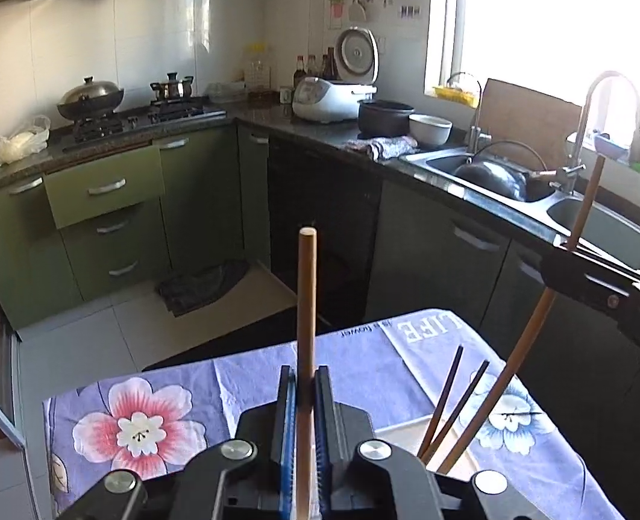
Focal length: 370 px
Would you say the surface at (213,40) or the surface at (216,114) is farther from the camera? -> the surface at (213,40)
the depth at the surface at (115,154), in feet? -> 4.2 ft
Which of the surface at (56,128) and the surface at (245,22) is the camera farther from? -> the surface at (245,22)
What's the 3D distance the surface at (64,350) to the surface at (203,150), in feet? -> 3.6 ft
